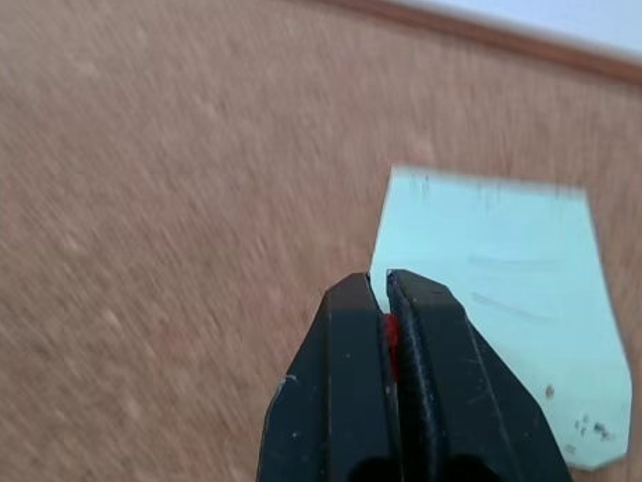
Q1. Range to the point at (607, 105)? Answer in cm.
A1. 16.7 centimetres.

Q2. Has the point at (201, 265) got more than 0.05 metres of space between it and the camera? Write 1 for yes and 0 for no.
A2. 1

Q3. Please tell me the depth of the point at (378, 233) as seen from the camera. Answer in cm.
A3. 13.1 centimetres.

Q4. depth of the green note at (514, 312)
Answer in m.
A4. 0.115 metres.

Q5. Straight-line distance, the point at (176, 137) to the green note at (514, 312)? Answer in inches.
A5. 4.1 inches.

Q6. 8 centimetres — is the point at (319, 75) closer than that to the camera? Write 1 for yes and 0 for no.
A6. 0

